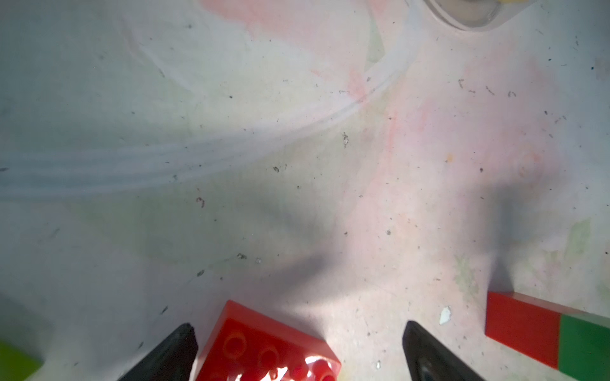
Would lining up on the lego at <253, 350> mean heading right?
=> no
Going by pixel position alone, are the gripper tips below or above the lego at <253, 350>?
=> above
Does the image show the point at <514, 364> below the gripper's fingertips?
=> yes
